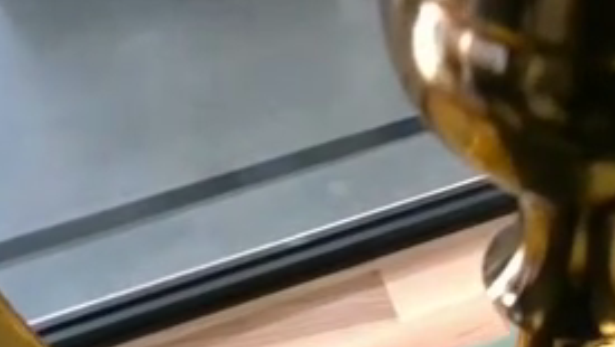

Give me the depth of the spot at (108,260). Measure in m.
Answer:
About 1.81 metres.
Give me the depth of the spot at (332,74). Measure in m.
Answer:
Somewhere near 2.20 metres.
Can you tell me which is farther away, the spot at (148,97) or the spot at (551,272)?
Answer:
The spot at (148,97) lies farther out.
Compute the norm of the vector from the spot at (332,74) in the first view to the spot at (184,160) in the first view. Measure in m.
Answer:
It comes to 0.50 metres.
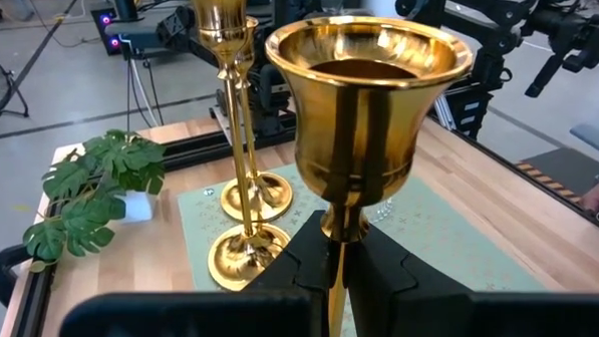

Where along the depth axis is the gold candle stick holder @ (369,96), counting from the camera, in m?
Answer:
That's 0.06 metres.
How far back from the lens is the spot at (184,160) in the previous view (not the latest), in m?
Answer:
Maybe 2.04 metres.
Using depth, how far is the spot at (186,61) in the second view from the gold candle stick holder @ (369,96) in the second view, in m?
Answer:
About 3.79 metres.
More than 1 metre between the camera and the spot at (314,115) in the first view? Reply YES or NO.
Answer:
YES.
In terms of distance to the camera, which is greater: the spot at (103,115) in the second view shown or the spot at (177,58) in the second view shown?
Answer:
The spot at (177,58) in the second view shown is further away.
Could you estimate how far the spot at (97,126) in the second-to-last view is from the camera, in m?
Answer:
2.23 metres or so.
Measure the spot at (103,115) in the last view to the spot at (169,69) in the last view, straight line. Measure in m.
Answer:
The distance is about 0.95 metres.
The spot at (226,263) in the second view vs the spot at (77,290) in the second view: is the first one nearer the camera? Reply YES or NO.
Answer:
YES.
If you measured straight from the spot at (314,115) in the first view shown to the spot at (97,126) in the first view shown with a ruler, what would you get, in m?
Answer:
It's about 0.63 metres.
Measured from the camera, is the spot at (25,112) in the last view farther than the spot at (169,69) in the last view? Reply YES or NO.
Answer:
NO.
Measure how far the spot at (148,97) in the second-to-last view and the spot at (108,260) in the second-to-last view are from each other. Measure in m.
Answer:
approx 0.64 metres
